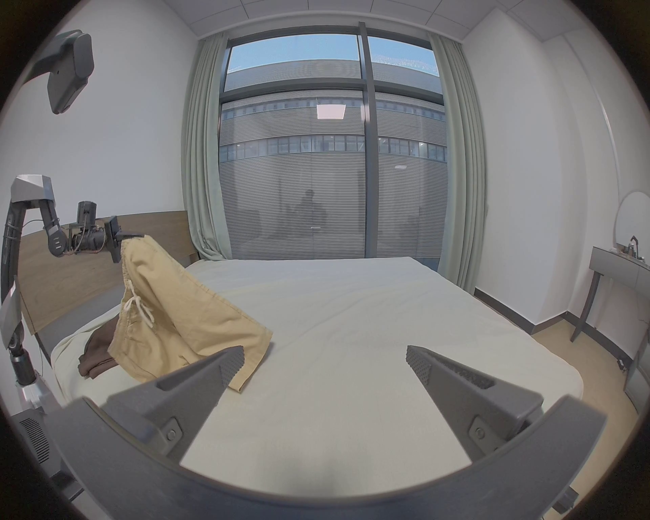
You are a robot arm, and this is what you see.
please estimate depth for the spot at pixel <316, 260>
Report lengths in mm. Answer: approx. 1390 mm
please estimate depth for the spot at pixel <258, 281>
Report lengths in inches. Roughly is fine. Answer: approx. 39 in
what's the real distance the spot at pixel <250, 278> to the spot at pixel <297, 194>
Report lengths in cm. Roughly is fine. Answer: approx. 85 cm
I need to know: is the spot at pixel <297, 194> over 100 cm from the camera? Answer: yes
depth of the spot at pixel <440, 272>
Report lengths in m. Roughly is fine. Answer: approx. 1.41 m
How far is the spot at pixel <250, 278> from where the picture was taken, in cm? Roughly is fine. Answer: approx. 103 cm
